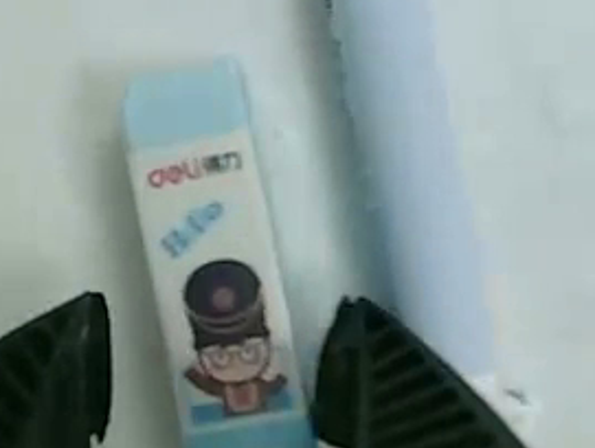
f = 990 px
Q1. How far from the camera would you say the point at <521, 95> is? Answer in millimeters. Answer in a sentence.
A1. The depth of the point at <521, 95> is 142 mm.

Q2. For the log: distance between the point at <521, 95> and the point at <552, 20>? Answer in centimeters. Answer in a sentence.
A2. The Euclidean distance from the point at <521, 95> to the point at <552, 20> measures 1.1 cm.

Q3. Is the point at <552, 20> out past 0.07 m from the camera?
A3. Yes.

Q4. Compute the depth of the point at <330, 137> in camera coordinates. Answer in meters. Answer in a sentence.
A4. The point at <330, 137> is at a depth of 0.142 m.

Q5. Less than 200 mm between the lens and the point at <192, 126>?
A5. Yes.

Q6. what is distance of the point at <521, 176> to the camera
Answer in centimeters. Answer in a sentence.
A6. The point at <521, 176> lies at roughly 14.2 cm from the camera.

